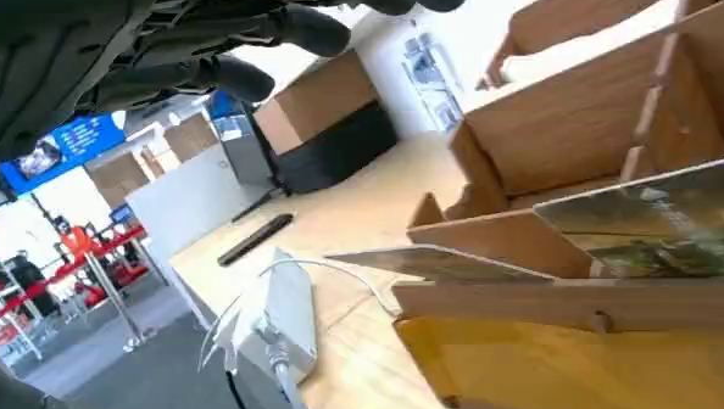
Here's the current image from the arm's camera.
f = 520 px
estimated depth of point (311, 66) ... 102.0cm
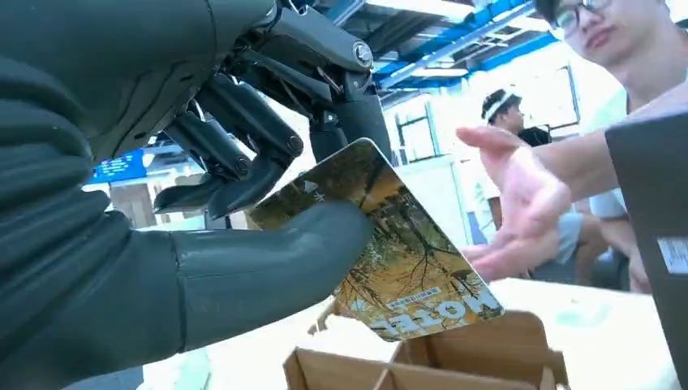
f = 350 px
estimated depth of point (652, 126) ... 23.3cm
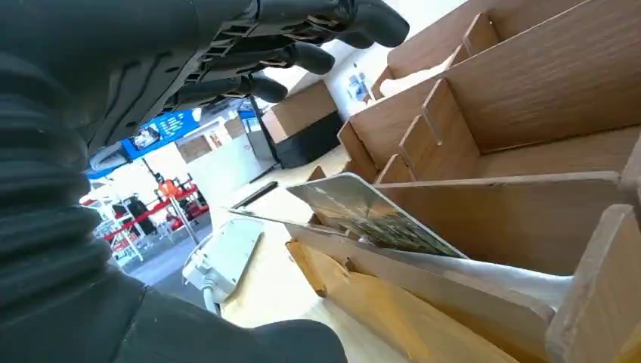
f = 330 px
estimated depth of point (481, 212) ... 10.6cm
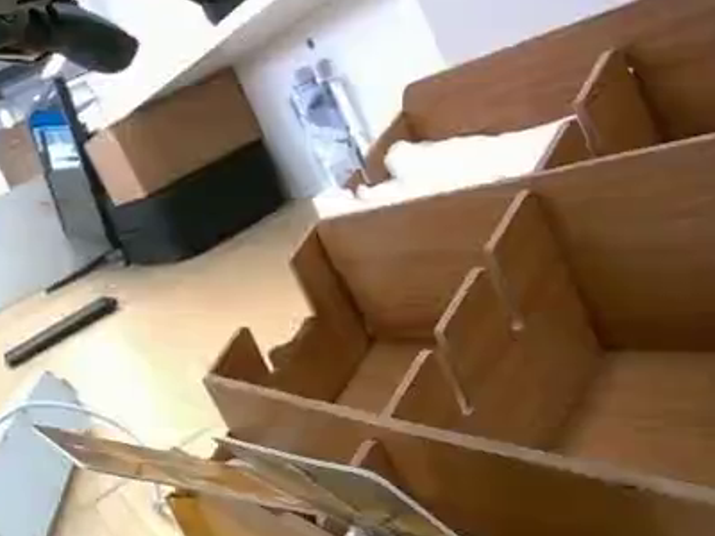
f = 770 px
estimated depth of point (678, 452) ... 18.3cm
